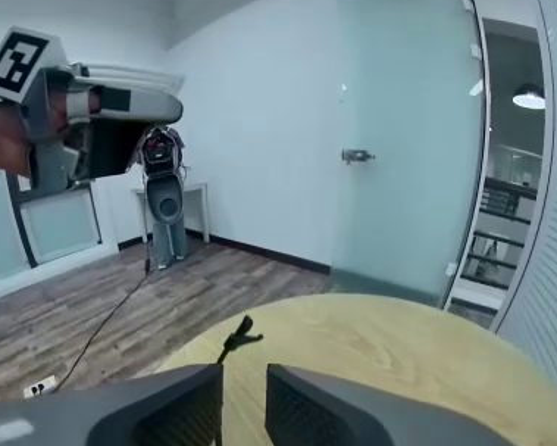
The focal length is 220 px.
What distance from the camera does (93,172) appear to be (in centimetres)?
18.7

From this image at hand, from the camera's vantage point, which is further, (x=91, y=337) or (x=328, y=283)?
(x=328, y=283)

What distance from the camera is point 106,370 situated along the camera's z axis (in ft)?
2.614

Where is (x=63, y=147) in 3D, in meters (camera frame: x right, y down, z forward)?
(-0.194, -0.079, 0.150)

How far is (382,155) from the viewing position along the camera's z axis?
1476mm

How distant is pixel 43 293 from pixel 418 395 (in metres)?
2.666

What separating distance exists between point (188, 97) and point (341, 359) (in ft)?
9.392

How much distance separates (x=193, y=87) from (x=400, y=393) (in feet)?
9.519

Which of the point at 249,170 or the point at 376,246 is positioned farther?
the point at 249,170

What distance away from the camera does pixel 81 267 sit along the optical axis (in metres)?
1.907

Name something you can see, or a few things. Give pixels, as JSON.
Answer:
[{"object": "glasses", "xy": [238, 333]}]

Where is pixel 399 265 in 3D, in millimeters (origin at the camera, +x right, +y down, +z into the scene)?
(902, 294, 1560)

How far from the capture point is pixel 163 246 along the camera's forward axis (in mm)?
2023

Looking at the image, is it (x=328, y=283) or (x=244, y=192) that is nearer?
(x=328, y=283)

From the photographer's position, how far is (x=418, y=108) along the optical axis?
1281 mm

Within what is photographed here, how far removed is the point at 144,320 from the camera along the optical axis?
1.226 m

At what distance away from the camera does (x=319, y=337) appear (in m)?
0.287

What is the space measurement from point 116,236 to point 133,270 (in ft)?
2.767
